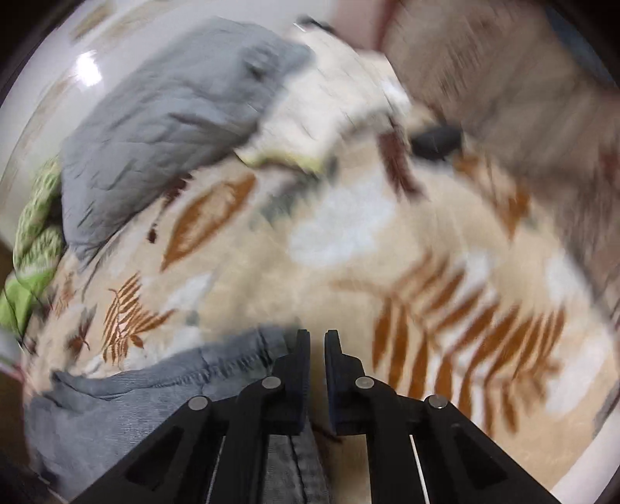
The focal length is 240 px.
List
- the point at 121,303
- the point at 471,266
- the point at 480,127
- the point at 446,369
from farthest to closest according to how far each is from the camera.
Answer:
the point at 121,303
the point at 480,127
the point at 471,266
the point at 446,369

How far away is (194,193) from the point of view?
328 mm

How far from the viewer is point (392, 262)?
6.87 inches

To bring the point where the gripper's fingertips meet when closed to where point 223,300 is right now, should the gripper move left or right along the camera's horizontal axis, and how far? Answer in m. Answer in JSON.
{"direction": "left", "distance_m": 0.073}

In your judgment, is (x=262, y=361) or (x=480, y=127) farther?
(x=480, y=127)

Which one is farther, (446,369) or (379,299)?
(379,299)

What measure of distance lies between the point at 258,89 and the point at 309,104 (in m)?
0.090

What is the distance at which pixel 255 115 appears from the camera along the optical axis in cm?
29.2

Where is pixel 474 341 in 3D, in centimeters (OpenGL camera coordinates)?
(10.4, -4.4, -12.5)

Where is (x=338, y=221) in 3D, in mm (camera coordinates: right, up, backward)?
(22, 48, -214)

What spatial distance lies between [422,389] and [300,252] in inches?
5.68

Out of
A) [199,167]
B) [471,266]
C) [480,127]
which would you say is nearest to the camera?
[471,266]

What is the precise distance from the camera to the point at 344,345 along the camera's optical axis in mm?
152

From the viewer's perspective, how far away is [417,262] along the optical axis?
0.551 ft

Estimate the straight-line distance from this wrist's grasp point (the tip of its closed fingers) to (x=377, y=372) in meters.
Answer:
0.047

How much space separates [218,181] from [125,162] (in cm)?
19.3

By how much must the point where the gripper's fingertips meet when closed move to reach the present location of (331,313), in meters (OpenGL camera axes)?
(0.011, 0.008, -0.038)

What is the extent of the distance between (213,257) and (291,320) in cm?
12.4

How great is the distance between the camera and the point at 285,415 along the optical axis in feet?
0.226

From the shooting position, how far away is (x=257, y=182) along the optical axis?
0.294 meters

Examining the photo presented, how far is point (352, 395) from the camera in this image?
0.251 feet

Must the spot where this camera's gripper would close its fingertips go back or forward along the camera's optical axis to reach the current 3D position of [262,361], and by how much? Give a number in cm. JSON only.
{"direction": "forward", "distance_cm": 2.9}

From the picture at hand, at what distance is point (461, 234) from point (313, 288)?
0.124 metres

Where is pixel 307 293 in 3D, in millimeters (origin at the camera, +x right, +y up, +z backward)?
(-5, -15, -182)

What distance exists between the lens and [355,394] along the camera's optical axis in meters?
0.076

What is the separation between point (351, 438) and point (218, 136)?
1.338 feet
